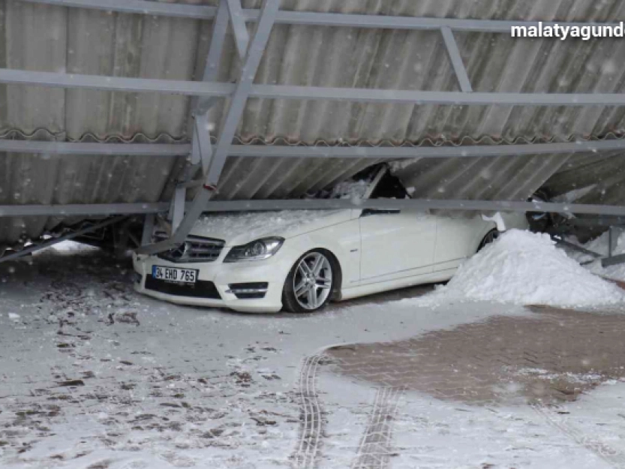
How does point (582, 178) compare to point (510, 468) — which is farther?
point (582, 178)

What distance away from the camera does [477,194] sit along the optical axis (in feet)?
30.8

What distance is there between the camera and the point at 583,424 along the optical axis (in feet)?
17.3

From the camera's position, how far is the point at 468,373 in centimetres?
653

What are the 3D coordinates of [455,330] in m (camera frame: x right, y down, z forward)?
(1.29, 0.87, 7.99)

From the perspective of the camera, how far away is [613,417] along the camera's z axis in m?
5.42

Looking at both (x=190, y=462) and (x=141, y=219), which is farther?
(x=141, y=219)

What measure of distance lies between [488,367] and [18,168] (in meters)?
4.16

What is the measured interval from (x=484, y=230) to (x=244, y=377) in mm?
4790

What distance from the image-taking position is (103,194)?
26.1ft

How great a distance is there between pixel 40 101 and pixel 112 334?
78.8 inches

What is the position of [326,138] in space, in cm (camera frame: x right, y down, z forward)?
(13, -86, 783)

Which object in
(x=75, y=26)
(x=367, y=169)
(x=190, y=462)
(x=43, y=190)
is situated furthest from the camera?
(x=367, y=169)

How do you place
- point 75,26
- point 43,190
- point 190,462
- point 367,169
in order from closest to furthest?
point 190,462
point 75,26
point 43,190
point 367,169

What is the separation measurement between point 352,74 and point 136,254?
3.00 metres

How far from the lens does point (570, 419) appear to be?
17.7 feet

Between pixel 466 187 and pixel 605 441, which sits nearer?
pixel 605 441

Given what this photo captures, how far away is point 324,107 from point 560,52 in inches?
85.6

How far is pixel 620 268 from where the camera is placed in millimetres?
10467

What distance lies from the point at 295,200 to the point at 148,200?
142 cm

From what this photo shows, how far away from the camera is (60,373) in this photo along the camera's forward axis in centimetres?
608

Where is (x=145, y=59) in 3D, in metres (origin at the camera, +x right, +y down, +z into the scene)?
(-1.27, -1.34, 6.69)

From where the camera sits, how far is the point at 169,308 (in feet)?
27.5
